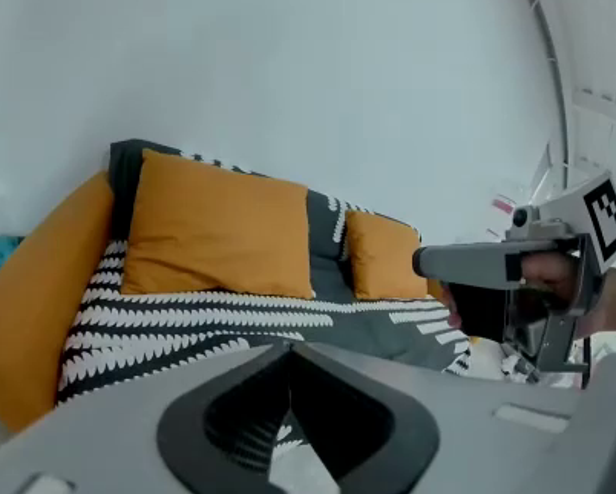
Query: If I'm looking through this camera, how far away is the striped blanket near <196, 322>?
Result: About 46.6 cm.
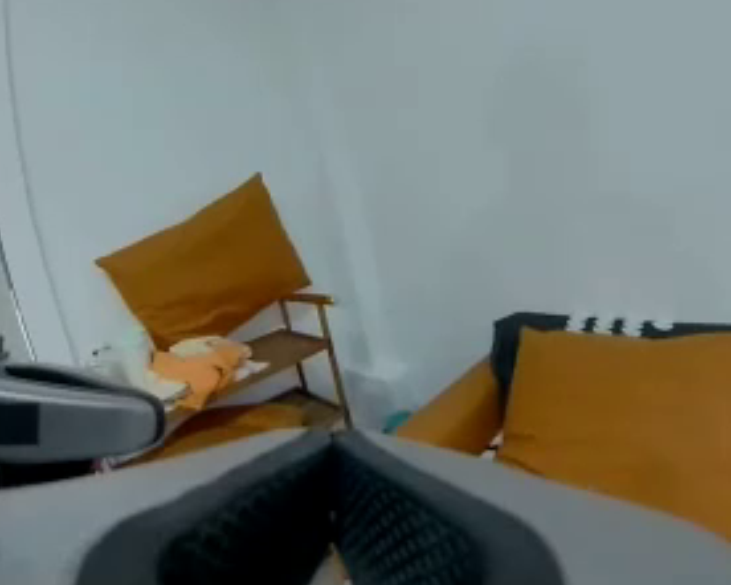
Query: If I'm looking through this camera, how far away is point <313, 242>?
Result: About 140.3 cm.
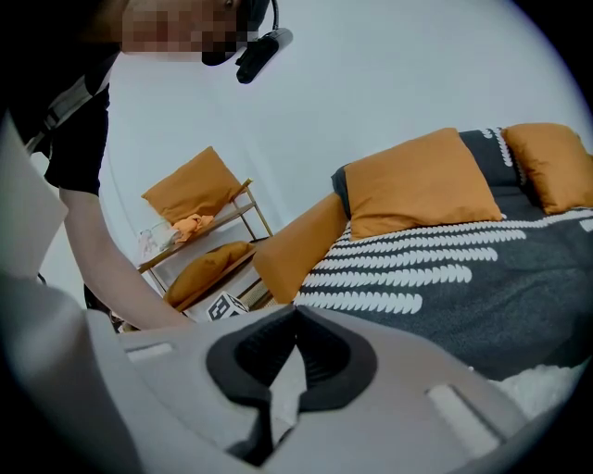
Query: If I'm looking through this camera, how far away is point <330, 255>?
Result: About 48.5 cm.
